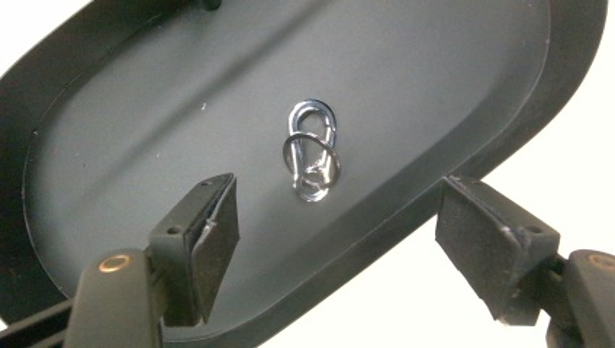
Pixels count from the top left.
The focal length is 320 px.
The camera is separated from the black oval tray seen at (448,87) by 6 inches.
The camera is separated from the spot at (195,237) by 3 inches.
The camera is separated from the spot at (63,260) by 6 inches.
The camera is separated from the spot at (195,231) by 3 inches.
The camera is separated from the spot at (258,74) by 6 inches.
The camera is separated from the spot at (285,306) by 6 inches.
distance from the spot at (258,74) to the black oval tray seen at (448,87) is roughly 4 inches
